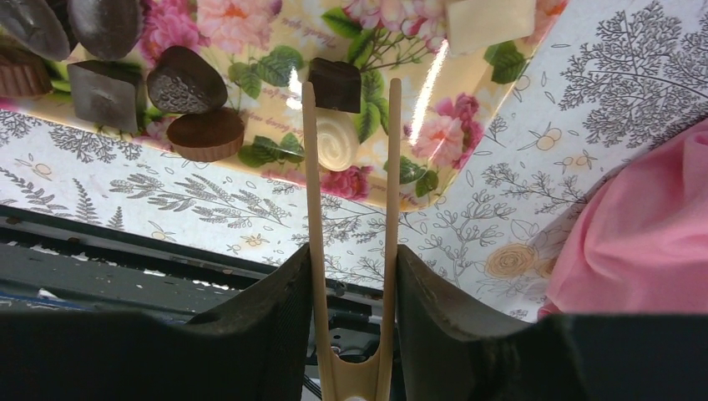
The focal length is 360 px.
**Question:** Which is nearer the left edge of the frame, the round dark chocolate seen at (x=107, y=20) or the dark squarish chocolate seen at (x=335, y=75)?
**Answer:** The round dark chocolate.

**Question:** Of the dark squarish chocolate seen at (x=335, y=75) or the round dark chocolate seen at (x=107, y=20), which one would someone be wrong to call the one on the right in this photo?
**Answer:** The round dark chocolate.

